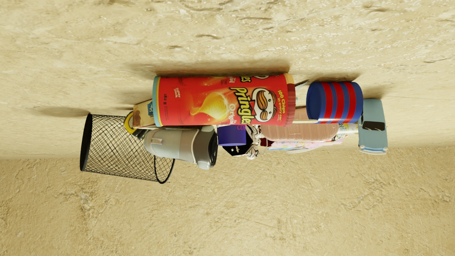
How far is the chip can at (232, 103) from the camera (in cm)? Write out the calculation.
Opposite edges: (151, 100), (295, 100)
Actual span across the view ≈ 23.0 cm
Apparent span = 295 − 151 = 144 px
Focal length ≈ 330 px
Depth = focal length × actual span / apparent span = 330 × 23.0 / 144 = 52.7 cm
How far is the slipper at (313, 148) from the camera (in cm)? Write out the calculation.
Opposite edges: (286, 152), (344, 138)
Actual span across the view ≈ 21.4 cm
Apparent span = √((344 − 286)² + (152 − 138)²) = 60 px
Depth = focal length × actual span / apparent span = 330 × 21.4 / 60 = 117.7 cm
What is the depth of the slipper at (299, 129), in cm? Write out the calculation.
Opposite edges: (260, 125), (339, 125)
Actual span across the view ≈ 20.6 cm
Apparent span = 339 − 260 = 79 px
Depth = focal length × actual span / apparent span = 330 × 20.6 / 79 = 86.1 cm
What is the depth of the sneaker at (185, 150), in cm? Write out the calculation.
Opposite edges: (144, 146), (217, 141)
Actual span across the view ≈ 17.2 cm
Apparent span = √((217 − 144)² + (146 − 141)²) = 73 px
Depth = focal length × actual span / apparent span = 330 × 17.2 / 73 = 77.8 cm
